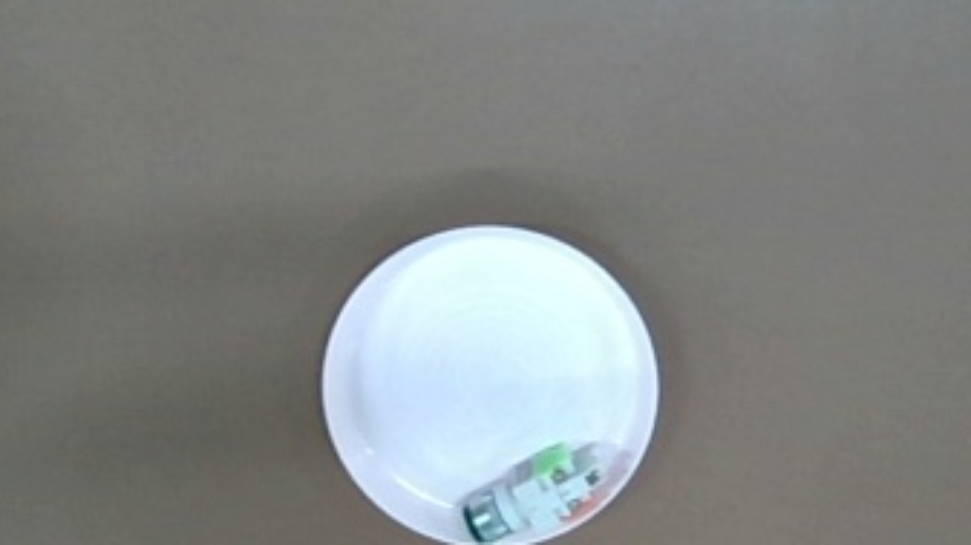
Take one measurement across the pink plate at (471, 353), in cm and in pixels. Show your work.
Physical size ≈ 18.7 cm
Edges: (321, 387), (658, 387)
Apparent size = 658 - 321 = 337 px
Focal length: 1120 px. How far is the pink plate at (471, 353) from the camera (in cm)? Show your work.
Distance from the camera = focal length * physical size / apparent size = 1120 * 18.7 / 337 = 62.1 cm
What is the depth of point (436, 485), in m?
0.634
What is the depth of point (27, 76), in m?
0.600
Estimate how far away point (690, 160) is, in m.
0.612
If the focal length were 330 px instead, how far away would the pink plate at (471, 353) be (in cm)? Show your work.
Distance from the camera = focal length * physical size / apparent size = 330 * 18.7 / 337 = 18.3 cm
